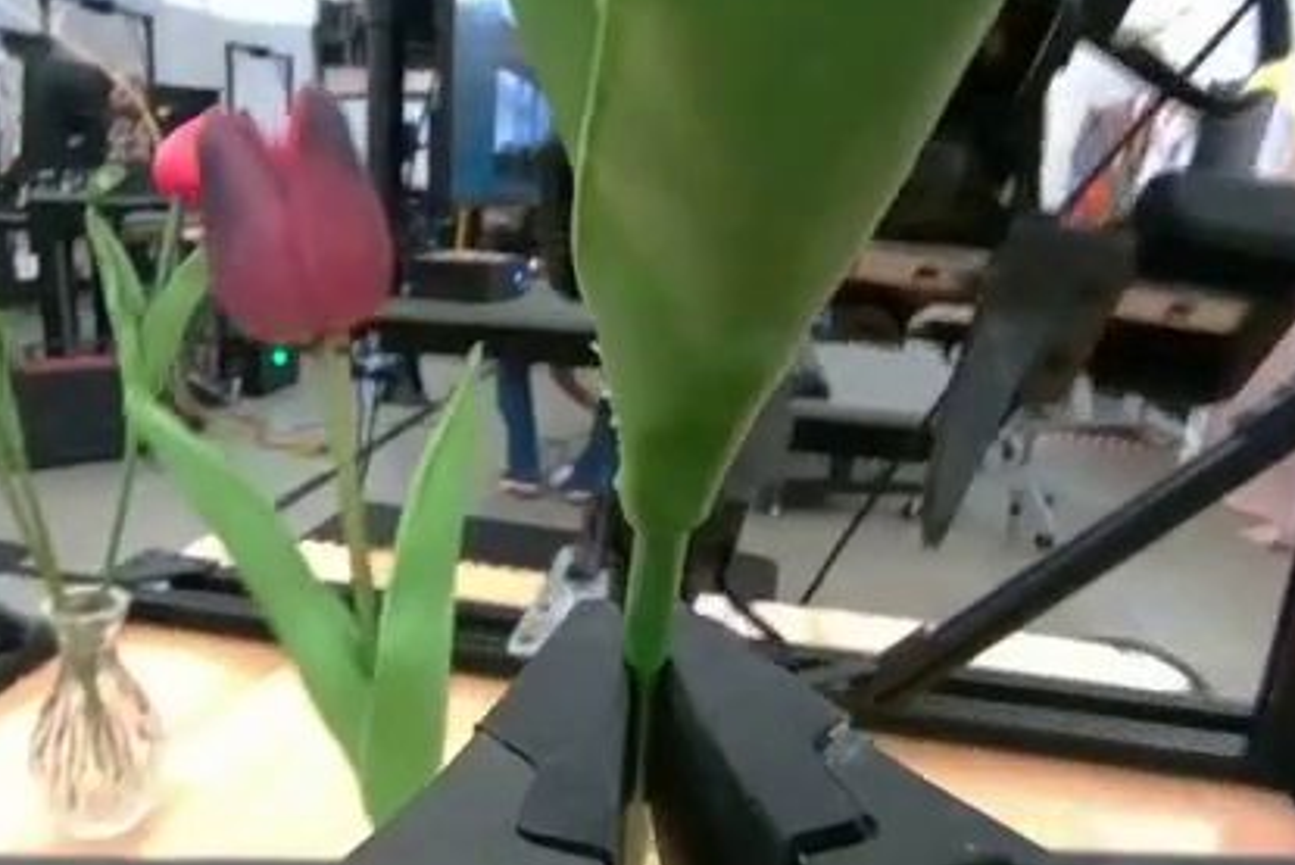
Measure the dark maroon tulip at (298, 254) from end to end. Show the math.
Real size ~ 3.7 cm
Edges: (272, 146), (320, 339)
Size in the image = sqrt((320 - 272)**2 + (339 - 146)**2) = 199 px
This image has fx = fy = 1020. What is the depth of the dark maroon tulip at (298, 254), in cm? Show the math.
Distance = focal length * real size / size in the image = 1020 * 3.7 / 199 = 19.0 cm
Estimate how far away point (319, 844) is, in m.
0.476
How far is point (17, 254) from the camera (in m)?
4.200
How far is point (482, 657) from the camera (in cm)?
64.5
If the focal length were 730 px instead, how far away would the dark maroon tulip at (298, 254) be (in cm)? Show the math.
Distance = focal length * real size / size in the image = 730 * 3.7 / 199 = 13.6 cm
